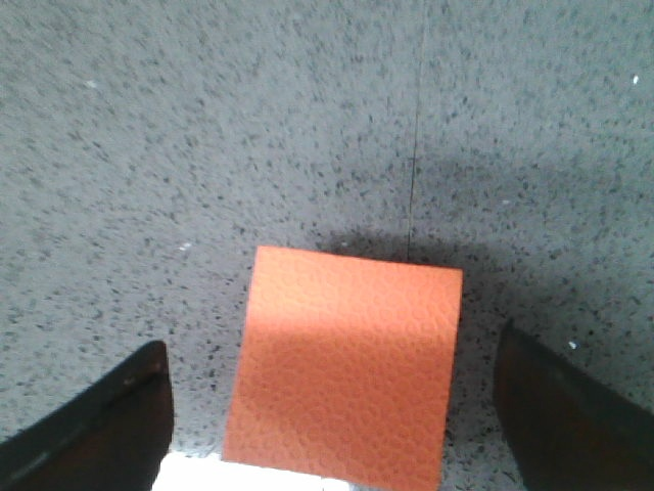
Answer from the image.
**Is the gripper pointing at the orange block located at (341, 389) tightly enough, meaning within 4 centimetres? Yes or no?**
Yes

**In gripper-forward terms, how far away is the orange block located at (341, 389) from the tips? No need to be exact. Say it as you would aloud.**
Two centimetres

